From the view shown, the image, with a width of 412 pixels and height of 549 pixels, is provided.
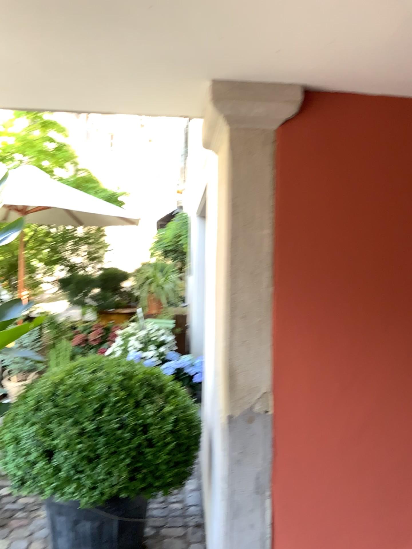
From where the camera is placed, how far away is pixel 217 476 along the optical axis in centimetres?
181

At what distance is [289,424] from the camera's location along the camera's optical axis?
1786 mm

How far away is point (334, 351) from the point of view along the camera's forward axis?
1798 millimetres

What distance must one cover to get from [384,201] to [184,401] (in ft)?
4.17

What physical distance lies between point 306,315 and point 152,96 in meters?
1.06

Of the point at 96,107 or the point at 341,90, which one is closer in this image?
the point at 341,90

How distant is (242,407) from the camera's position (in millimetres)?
1772

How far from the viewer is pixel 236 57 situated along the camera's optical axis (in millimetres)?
1504

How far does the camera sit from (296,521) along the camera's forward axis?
1.79 metres

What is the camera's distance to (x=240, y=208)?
5.81 ft

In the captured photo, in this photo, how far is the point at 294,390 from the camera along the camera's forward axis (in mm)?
1787

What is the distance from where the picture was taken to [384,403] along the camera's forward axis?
5.94 feet

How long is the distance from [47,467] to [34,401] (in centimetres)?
30

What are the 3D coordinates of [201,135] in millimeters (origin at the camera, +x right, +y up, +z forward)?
(-24, 637, 2123)

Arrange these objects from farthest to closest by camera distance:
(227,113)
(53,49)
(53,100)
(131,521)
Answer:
1. (131,521)
2. (53,100)
3. (227,113)
4. (53,49)

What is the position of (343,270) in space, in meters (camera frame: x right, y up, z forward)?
(0.53, 0.01, 1.80)

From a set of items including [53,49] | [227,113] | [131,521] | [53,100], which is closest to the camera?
[53,49]

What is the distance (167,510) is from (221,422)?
46.8 inches

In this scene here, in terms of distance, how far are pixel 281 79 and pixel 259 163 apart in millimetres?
306

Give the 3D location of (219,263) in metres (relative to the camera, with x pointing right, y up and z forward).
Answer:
(0.05, 0.04, 1.79)

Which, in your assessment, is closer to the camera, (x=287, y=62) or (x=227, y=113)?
(x=287, y=62)

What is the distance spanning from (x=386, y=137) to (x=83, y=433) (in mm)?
1705
